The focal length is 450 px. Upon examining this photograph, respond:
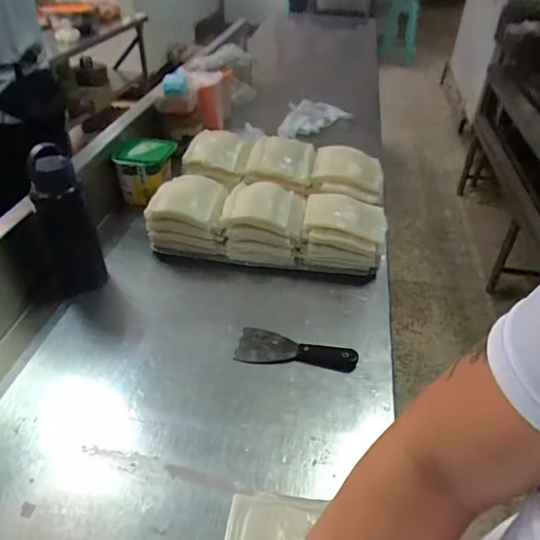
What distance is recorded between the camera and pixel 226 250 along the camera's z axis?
92.6cm

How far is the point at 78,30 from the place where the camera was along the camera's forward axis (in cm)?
214.8

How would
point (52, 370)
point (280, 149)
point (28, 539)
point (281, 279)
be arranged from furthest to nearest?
point (280, 149)
point (281, 279)
point (52, 370)
point (28, 539)

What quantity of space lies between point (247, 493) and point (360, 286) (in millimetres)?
467

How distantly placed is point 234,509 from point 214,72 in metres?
1.240

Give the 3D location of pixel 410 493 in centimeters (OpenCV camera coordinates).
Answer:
(10.1, 16.0, 32.5)

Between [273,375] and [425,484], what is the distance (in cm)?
42.3

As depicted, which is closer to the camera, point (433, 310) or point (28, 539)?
point (28, 539)

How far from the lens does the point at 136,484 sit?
0.585 m

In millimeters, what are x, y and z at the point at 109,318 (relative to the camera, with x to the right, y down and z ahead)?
(-286, 86, 807)

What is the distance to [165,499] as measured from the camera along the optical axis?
1.867 ft

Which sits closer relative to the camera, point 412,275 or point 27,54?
point 27,54

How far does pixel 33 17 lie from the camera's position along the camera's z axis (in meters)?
1.356

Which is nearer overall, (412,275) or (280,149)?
(280,149)

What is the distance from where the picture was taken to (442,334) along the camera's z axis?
6.348ft

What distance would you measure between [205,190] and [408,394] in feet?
3.818

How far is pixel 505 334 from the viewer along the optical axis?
287mm

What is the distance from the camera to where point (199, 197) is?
3.072 ft

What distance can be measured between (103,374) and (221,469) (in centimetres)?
26.4

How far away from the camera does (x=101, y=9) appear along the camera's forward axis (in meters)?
2.454

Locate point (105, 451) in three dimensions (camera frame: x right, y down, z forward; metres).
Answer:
(-0.226, 0.250, 0.623)

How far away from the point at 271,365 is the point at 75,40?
7.125ft

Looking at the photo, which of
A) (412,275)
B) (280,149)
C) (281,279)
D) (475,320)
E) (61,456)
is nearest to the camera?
(61,456)
